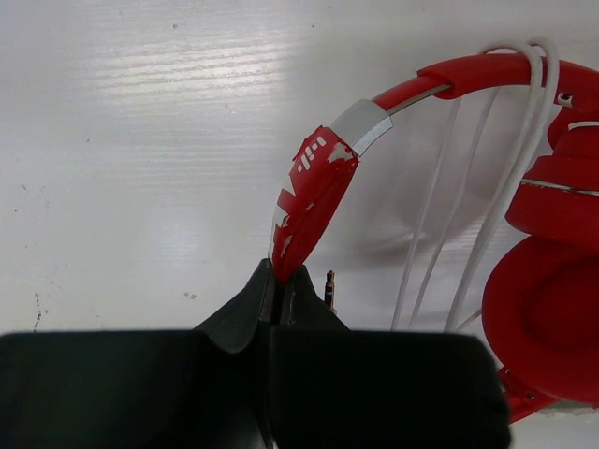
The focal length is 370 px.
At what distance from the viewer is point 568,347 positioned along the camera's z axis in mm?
157

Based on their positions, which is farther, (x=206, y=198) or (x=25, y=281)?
(x=25, y=281)

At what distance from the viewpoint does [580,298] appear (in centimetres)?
15.7

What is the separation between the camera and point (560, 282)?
6.45 inches

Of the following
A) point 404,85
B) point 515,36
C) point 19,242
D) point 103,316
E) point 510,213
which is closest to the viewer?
point 404,85

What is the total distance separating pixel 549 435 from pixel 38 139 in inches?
18.32

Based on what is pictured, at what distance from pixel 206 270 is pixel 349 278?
10.4 cm

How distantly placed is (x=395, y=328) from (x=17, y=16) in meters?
0.315

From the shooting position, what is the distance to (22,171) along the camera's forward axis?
9.41 inches

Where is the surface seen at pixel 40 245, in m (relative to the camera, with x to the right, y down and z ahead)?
(-0.185, 0.013, 0.260)

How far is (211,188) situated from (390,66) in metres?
0.134

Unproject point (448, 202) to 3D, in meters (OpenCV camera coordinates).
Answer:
(0.100, -0.017, 0.245)

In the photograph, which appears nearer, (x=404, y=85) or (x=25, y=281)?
(x=404, y=85)

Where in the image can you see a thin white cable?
(496, 215)

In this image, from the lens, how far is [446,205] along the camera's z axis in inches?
9.67

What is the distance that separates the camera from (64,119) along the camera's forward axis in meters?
0.226

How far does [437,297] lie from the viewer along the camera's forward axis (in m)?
0.274

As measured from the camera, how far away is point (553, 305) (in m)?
0.164
